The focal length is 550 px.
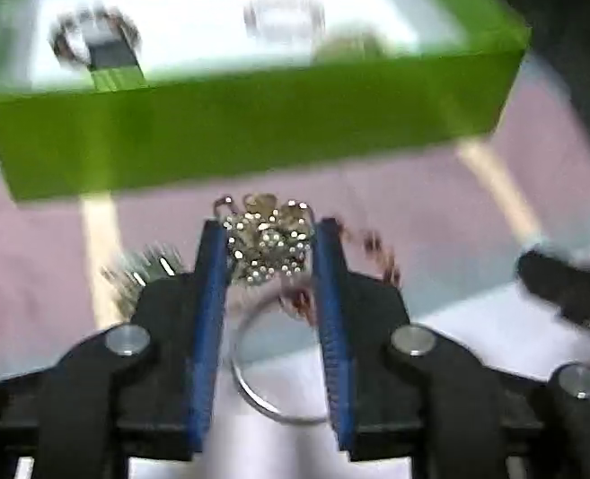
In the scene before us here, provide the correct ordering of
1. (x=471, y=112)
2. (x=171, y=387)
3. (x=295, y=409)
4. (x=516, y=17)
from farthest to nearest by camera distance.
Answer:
(x=516, y=17) → (x=471, y=112) → (x=295, y=409) → (x=171, y=387)

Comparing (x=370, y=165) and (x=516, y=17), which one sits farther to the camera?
(x=516, y=17)

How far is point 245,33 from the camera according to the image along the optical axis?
13.90 inches

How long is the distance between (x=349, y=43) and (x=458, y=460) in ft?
0.963

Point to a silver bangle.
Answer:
(267, 386)

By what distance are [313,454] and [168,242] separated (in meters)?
0.115

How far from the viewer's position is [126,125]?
0.742ft

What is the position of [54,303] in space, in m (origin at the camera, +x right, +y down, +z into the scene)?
(-0.101, 0.032, 0.221)

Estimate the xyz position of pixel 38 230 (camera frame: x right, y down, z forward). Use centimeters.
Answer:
(-12.0, 0.1, 24.1)

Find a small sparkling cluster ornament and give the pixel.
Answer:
(267, 238)

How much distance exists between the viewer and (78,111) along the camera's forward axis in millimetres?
213

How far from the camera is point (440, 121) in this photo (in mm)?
286

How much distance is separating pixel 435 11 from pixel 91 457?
34.6 cm

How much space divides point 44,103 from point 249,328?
0.126m

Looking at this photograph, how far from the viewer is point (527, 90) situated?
341 mm

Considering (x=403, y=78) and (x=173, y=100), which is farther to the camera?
(x=403, y=78)

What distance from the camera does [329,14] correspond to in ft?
1.236

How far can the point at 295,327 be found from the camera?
9.12 inches

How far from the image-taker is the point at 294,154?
0.273 meters
